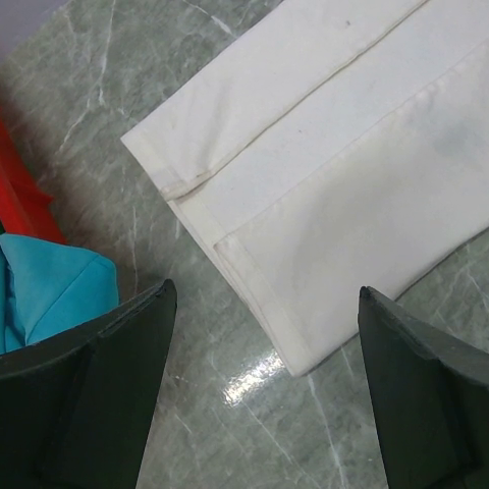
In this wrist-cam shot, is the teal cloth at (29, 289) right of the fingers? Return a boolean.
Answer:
False
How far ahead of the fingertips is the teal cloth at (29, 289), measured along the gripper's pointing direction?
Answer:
~5.9 cm.
